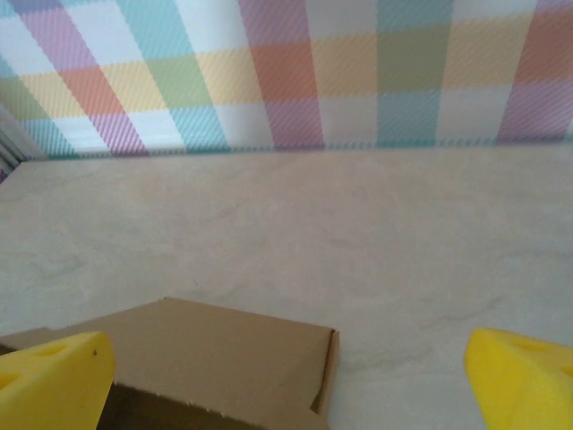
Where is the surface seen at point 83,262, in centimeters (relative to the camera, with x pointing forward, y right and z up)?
(51.4, -29.2, -6.9)

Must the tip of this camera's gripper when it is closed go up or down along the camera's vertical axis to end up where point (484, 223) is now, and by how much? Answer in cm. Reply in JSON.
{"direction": "up", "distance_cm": 2.6}

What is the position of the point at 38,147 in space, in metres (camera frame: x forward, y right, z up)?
(0.747, -0.521, 0.148)

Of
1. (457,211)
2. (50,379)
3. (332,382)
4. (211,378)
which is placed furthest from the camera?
(457,211)

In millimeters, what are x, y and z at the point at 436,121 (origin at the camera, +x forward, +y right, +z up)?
(525, 231, 142)

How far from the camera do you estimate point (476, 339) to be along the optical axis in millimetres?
90

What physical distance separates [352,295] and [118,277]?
31.6cm

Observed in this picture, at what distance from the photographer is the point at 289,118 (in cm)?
57.3

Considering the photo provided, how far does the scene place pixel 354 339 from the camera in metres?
0.362

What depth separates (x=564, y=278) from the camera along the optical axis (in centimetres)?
36.1

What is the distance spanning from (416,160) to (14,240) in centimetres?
65.7

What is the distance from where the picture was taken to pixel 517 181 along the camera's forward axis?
455mm

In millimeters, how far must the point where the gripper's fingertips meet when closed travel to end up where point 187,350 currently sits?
182

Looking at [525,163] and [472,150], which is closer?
[525,163]

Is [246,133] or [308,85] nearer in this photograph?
[308,85]

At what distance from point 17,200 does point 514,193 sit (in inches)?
32.38

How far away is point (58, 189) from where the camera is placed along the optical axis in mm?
652

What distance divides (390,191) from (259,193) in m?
0.192

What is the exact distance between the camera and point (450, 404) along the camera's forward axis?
30.8 centimetres

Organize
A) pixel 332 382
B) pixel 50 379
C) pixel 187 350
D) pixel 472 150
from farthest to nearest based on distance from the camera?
pixel 472 150 > pixel 332 382 > pixel 187 350 > pixel 50 379

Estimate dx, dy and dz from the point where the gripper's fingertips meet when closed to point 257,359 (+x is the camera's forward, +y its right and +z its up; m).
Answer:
(0.151, -0.019, -0.065)

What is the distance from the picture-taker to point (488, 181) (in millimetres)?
464

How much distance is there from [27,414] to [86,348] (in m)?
0.019

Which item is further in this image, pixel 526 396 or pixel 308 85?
pixel 308 85

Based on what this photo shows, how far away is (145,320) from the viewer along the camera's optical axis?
0.318 m

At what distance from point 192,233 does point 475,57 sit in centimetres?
44.7

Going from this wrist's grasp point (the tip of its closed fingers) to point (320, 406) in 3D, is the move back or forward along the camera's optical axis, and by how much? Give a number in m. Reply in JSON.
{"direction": "forward", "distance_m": 0.185}
